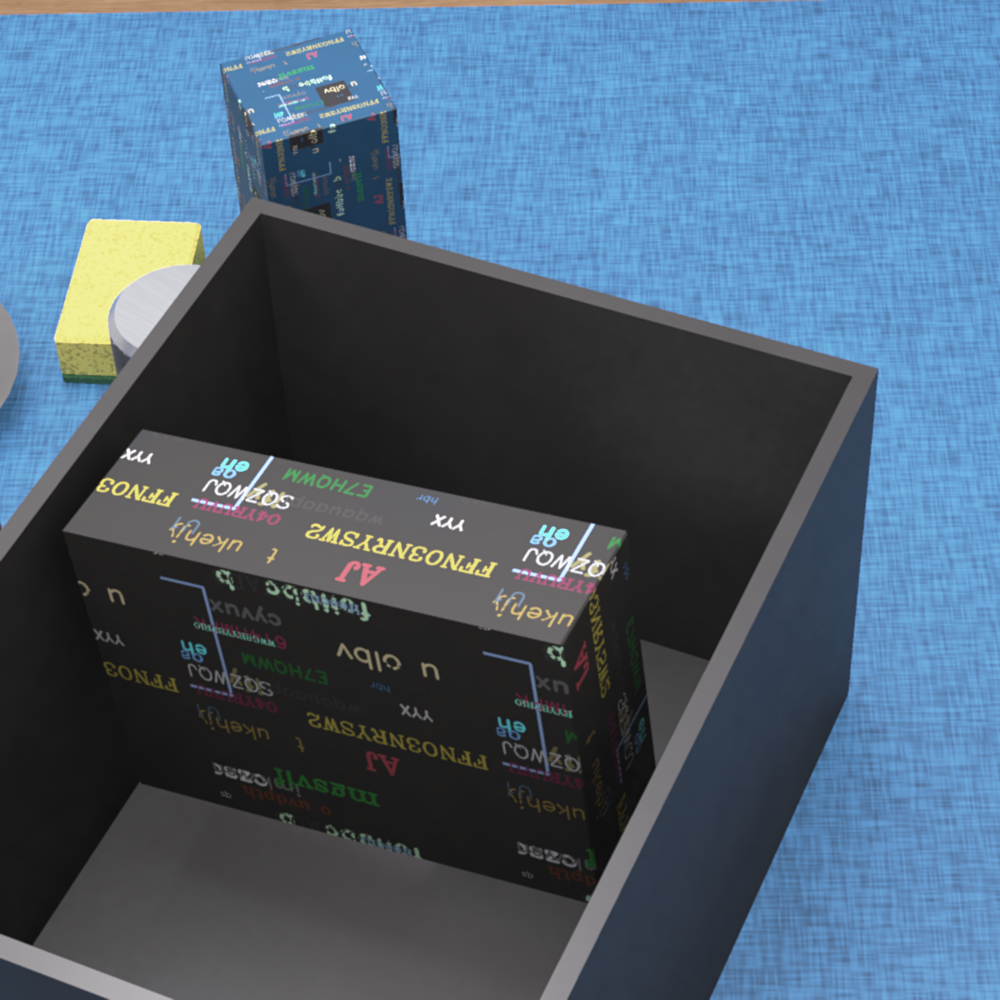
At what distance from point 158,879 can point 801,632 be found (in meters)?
0.323

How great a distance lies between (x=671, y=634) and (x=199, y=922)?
27.0cm

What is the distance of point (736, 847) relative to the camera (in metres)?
1.160

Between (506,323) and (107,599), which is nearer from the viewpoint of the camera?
(107,599)

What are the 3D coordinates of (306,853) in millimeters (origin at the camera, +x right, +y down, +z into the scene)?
(-90, 164, 1260)

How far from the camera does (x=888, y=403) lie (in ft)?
4.753

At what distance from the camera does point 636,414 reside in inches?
48.26

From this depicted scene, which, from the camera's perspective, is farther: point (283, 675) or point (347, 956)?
point (347, 956)

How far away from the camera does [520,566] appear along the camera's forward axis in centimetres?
106.1

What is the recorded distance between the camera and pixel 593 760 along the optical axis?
42.64 inches

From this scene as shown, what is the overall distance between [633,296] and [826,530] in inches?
15.38

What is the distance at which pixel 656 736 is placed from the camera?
1299 millimetres

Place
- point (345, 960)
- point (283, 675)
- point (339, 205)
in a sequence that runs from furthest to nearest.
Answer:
point (339, 205) → point (345, 960) → point (283, 675)

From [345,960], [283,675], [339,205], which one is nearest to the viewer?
[283,675]

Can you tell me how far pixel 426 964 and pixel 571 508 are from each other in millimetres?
227

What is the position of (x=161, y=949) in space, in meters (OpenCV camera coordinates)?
(-0.153, 0.203, 1.227)

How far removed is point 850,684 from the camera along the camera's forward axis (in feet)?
4.330

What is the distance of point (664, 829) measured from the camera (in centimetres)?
101.8

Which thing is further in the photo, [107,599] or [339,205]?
[339,205]

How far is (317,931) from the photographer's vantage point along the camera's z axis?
1230mm

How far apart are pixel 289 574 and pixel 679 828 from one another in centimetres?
18.3

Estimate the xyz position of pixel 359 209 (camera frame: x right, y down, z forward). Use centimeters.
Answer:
(-7.0, -14.4, 134.9)

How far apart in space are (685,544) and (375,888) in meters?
0.215
